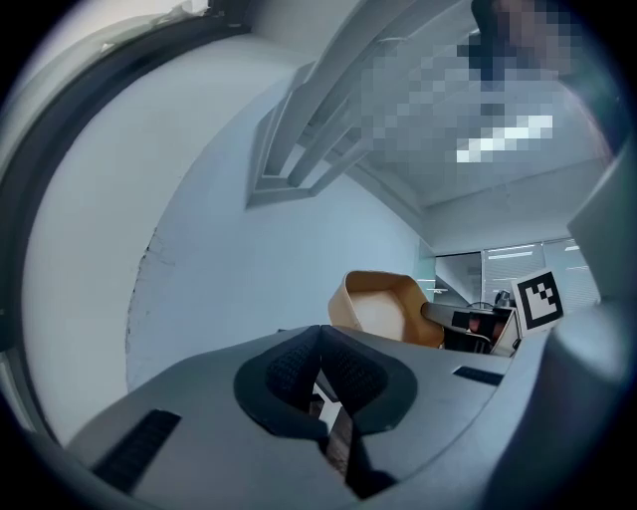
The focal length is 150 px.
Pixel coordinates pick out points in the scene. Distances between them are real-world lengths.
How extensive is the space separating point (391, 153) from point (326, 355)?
3.033m

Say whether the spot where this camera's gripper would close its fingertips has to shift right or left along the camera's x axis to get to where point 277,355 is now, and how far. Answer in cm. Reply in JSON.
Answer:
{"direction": "left", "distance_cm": 2.9}

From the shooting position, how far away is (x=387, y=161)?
2377mm

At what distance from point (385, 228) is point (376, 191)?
0.596m

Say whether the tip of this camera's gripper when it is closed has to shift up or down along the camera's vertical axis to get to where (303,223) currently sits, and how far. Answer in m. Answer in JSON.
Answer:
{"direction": "up", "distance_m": 0.340}

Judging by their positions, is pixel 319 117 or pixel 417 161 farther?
pixel 417 161

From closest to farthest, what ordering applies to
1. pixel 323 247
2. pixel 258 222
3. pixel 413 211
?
1. pixel 258 222
2. pixel 323 247
3. pixel 413 211

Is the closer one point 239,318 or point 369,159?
point 239,318

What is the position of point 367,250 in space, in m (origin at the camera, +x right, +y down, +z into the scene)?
(0.600, -0.039, 1.799)

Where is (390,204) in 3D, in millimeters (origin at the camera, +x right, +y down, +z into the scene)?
(1159, -795, 2238)

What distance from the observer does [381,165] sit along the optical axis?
2412 millimetres

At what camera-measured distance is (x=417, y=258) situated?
245.2 cm

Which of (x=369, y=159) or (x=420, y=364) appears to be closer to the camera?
(x=420, y=364)

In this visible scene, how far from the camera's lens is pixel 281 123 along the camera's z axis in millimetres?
764

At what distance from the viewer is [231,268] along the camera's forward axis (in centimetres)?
107.3

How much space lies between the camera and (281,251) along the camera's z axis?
127.7 centimetres

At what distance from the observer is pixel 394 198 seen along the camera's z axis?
243.1 centimetres

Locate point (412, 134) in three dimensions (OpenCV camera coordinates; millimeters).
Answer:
(1414, -1800, 1702)

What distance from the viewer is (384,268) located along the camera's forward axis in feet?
6.327

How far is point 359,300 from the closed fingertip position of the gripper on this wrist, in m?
0.095

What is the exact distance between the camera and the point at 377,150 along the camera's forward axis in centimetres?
220.4

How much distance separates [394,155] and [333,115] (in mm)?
2173

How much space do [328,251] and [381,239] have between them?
898 mm

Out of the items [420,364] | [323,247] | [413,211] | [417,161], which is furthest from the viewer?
[413,211]

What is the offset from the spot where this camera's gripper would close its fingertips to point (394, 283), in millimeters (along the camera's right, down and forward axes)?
(118, -4, 123)

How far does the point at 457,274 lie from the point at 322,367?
17.094 ft

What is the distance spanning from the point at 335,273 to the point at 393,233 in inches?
49.02
